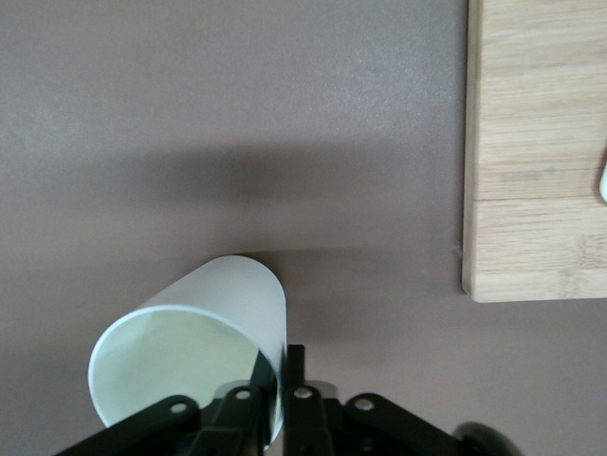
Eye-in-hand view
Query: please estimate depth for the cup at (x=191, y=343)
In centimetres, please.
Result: Looking through the camera, the cup at (x=191, y=343) is about 19.5 centimetres away.
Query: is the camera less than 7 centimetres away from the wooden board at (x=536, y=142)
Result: no
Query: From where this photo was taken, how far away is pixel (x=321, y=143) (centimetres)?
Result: Pixel (x=321, y=143) has a depth from the camera of 18.9 centimetres.
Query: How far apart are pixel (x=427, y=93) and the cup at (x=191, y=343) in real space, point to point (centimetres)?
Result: Straight-line distance, pixel (x=427, y=93) to the cup at (x=191, y=343): 17.6 centimetres.
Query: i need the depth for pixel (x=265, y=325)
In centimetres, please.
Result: From the lens, pixel (x=265, y=325) is about 14.7 centimetres away.
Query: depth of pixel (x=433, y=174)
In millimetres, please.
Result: The camera sees pixel (x=433, y=174) at a depth of 189 millimetres.
